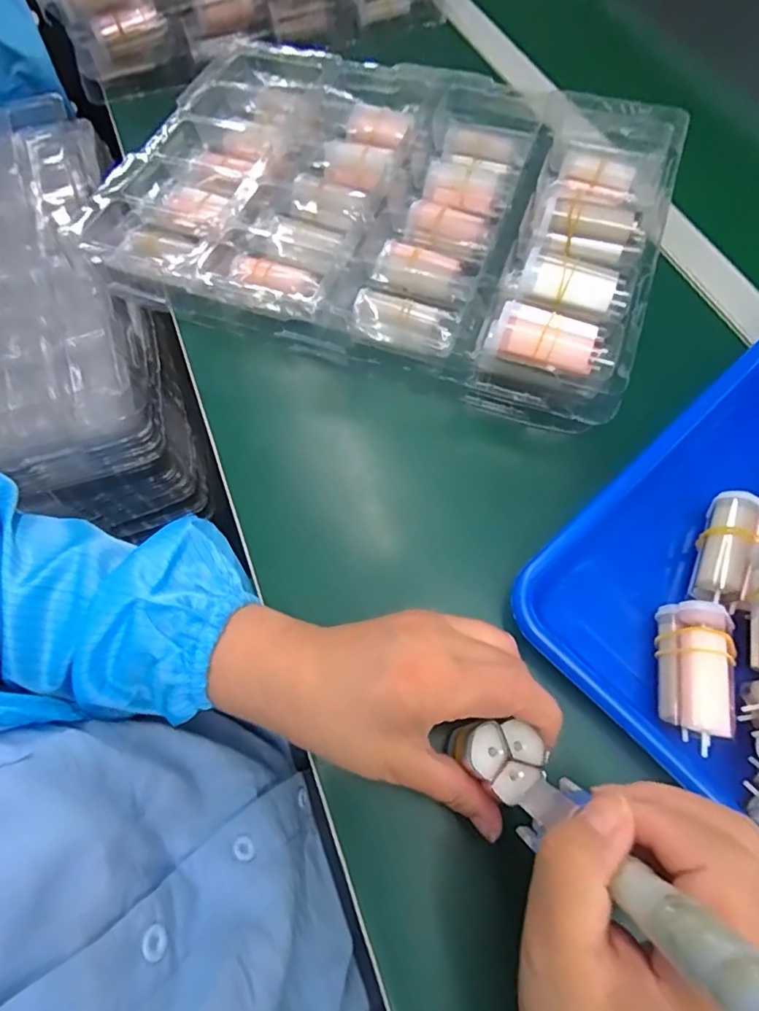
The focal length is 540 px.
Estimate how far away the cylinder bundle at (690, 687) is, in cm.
27.8
